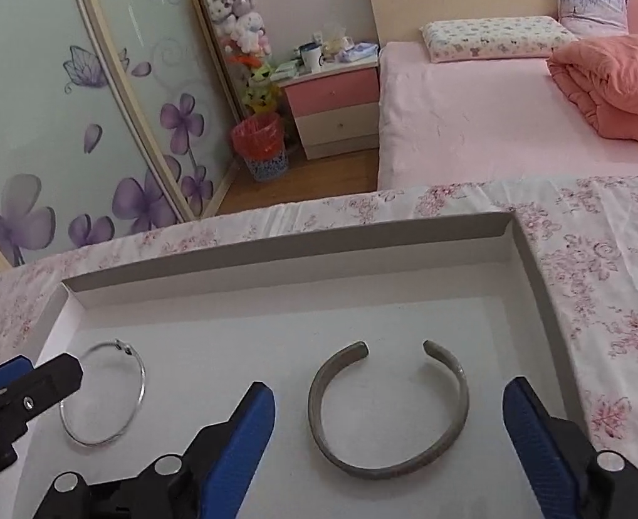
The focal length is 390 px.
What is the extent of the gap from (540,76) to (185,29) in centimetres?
164.0

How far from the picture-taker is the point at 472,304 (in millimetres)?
177

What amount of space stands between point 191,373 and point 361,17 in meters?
2.01

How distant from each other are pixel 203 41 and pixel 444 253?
2.11 m

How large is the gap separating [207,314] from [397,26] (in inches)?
74.63

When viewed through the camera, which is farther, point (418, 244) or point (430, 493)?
point (418, 244)

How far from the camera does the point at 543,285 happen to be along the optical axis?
13.9 centimetres

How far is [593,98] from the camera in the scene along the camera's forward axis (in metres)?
0.81

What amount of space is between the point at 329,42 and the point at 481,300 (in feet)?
6.22

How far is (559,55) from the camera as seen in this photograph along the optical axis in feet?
3.18

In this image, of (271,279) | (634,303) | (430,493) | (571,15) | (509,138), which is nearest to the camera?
(430,493)

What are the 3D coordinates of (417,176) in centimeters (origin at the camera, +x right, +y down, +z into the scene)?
(21.5, -19.0, 83.7)

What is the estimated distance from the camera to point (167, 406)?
0.19 metres

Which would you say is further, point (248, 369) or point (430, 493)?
point (248, 369)

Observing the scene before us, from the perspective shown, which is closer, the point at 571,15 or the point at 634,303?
the point at 634,303

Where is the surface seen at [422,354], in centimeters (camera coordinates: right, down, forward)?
(4.6, 4.3, 16.6)

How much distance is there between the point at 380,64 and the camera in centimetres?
154.2

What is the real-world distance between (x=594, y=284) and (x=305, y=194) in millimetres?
1610

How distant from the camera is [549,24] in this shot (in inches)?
50.32

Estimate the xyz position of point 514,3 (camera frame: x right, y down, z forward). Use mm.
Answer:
(885, -1299, 1424)

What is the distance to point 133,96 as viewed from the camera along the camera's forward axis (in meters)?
1.29

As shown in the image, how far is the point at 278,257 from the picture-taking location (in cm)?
21.7

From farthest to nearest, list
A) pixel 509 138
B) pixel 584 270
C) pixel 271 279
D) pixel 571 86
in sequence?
pixel 571 86, pixel 509 138, pixel 271 279, pixel 584 270
